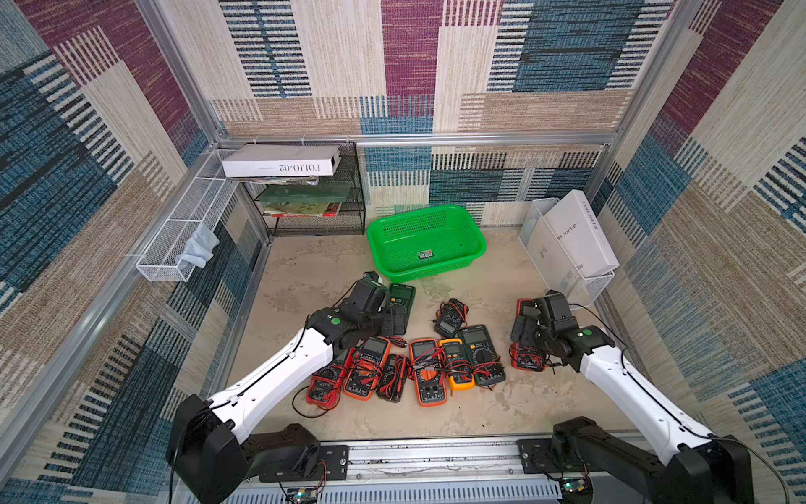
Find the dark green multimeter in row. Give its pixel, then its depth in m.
(488, 368), 0.862 m
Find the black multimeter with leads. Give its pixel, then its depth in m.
(393, 379), 0.833 m
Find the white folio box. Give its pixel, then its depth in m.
(294, 158), 0.809 m
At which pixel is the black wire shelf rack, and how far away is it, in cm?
(353, 216), 103.6 cm
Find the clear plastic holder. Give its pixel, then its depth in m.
(568, 242), 0.982 m
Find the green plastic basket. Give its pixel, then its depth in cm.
(409, 246), 118.2 cm
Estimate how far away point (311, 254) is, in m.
1.17
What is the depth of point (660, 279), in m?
0.84
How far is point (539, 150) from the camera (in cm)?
102.4
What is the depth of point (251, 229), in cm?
118.2
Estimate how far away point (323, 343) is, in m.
0.52
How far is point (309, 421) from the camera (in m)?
0.81
